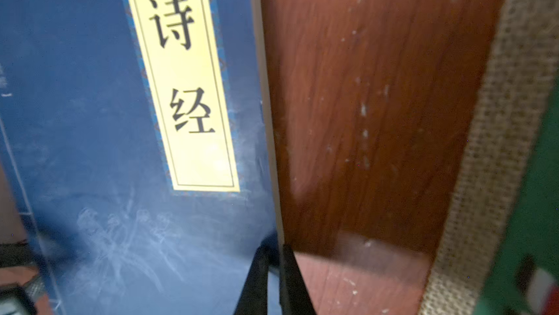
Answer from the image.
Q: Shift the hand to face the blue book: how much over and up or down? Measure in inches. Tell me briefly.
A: The move is 2 in to the left and 3 in up.
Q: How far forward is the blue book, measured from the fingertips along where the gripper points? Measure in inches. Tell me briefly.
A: Roughly 1 in ahead of the tips.
